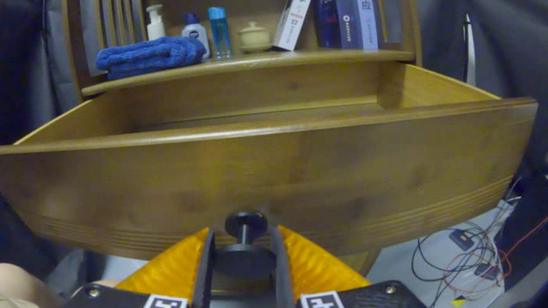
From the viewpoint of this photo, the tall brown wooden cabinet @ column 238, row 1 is 556mm away.
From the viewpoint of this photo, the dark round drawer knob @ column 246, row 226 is 150mm away.
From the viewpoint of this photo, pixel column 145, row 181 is 144mm away.
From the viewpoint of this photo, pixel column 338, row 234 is 174mm away.
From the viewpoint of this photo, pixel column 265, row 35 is 519mm away.
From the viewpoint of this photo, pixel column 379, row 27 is 399mm away.
